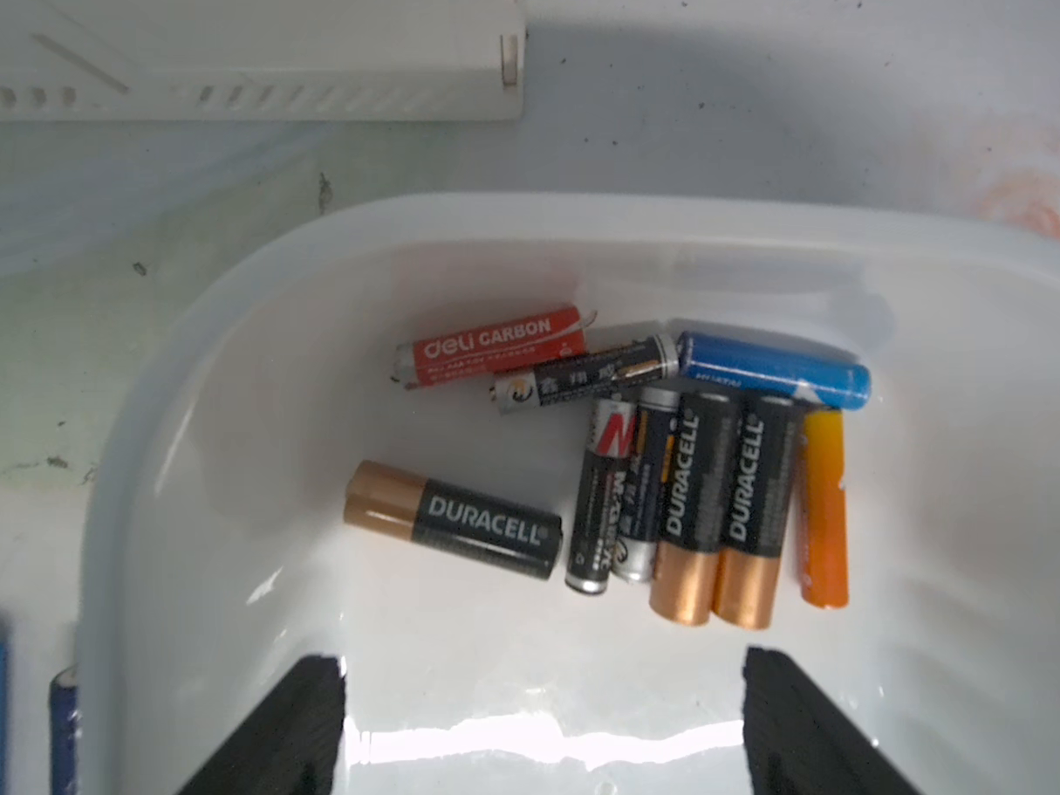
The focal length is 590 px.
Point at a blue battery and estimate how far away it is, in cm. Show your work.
Pixel: (718, 359)
Edge pixels: (678, 353), (870, 391)
Apparent span = √((870 − 678)² + (391 − 353)²) = 196 px
Actual span ≈ 4.3 cm
Depth = focal length × actual span ÷ apparent span = 590 × 4.3 ÷ 196 = 12.9 cm
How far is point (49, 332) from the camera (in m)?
0.138
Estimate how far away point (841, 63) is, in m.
0.140
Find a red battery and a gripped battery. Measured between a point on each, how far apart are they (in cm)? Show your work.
Red battery: pixel (526, 341), depth ≈ 12.9 cm
Gripped battery: pixel (637, 363), depth ≈ 13.2 cm
Gap across the image ≈ 2.5 cm
Depth gap = 13.2 − 12.9 = 0.3 cm
Straight-line distance = √(gap across the image² + depth gap²) = √(2.5² + 0.3²) = 2.5 cm
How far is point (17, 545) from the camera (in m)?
0.140
